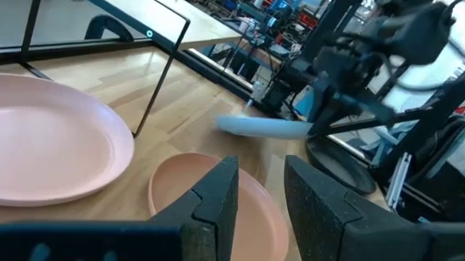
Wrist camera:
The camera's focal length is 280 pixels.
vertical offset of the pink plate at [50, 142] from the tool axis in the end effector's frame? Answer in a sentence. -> The gripper should go 7.4 centimeters down.
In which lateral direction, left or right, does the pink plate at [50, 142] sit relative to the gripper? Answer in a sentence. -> For the pink plate at [50, 142], it's left.
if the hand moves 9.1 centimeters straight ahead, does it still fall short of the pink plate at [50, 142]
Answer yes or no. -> Yes
